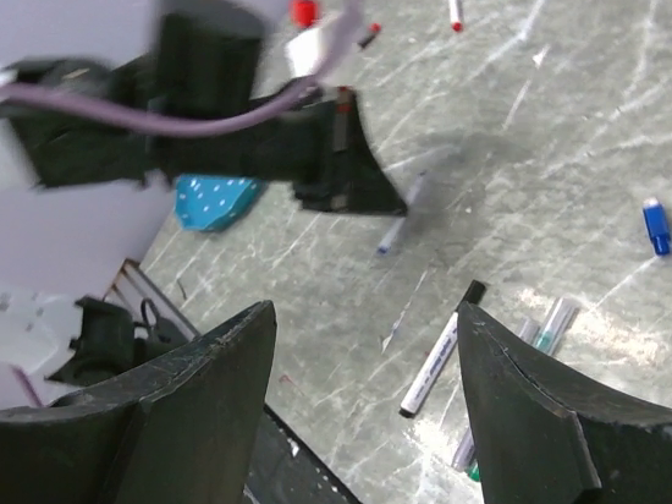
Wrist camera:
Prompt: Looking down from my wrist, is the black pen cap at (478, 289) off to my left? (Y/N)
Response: N

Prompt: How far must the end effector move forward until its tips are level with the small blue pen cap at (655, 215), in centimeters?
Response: Estimated 14.5 centimeters.

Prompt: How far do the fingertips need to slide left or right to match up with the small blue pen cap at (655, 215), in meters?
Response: Looks like 0.188 meters right.

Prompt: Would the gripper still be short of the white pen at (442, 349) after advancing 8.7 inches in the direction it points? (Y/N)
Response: N

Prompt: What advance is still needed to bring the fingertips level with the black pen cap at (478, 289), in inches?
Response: Still 5.7 inches.

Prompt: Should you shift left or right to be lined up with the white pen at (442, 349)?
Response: Right.

